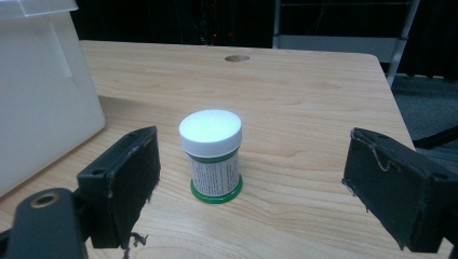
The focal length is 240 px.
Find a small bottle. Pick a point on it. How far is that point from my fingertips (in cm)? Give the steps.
Where the fingertips would meet: pixel (247, 143), depth ≈ 11.2 cm
Small bottle: pixel (211, 127), depth ≈ 14.9 cm
Forward = object depth − fingertip depth = 14.9 − 11.2 = 3.7 cm
Right of the fingertips ≈ -2.0 cm
Down from the fingertips ≈ -0.7 cm
Total distance = √(forward² + right² + down²) = √(3.7² + (-2.0)² + (-0.7)²) = 4.3 cm
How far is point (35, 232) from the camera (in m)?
0.049
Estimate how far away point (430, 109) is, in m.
1.591
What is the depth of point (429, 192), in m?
0.060
